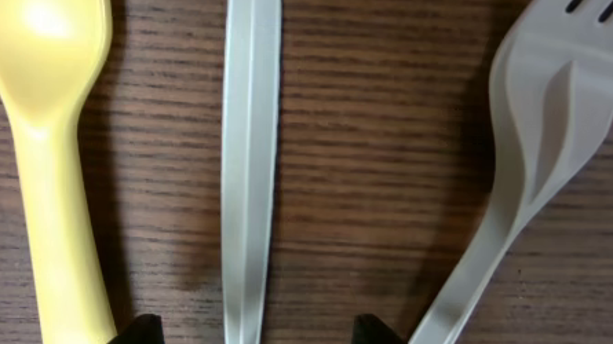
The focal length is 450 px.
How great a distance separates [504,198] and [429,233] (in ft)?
0.056

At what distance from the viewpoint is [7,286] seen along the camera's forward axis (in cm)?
10.4

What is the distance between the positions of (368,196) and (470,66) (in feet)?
0.108

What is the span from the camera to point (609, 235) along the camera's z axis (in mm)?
106

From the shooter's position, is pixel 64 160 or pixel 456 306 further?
pixel 456 306

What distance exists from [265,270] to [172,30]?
5.6 centimetres

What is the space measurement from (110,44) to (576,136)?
0.310 ft

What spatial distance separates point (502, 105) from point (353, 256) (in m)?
0.045

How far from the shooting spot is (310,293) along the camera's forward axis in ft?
0.355

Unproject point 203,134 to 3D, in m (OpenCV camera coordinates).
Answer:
(-0.022, -0.008, 0.093)

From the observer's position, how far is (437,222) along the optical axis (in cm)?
10.3

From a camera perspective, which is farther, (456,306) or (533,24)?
(456,306)

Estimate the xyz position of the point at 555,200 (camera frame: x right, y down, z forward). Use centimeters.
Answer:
(5.4, 0.6, 10.3)

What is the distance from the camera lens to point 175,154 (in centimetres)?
9.4

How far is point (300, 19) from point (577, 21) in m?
0.051

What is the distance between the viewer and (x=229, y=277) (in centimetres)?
10.3

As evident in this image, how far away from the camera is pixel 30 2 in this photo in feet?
0.254

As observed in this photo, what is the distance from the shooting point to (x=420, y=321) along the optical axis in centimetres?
11.2

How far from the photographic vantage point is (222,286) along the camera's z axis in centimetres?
10.6

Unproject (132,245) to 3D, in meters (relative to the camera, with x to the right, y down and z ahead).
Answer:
(-0.041, 0.017, 0.101)
